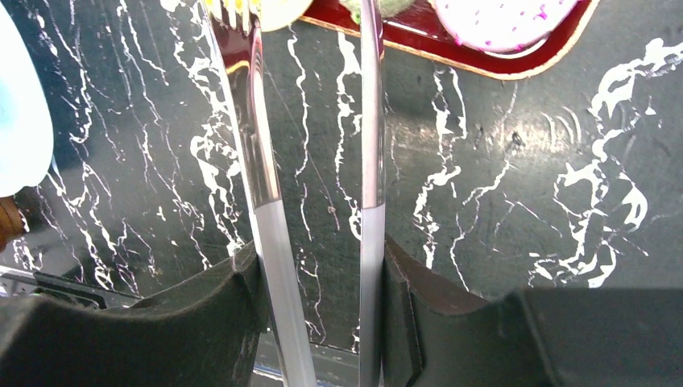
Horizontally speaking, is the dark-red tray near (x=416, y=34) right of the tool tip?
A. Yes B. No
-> A.
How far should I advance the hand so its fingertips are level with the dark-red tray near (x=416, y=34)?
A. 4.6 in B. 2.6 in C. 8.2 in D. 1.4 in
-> A.
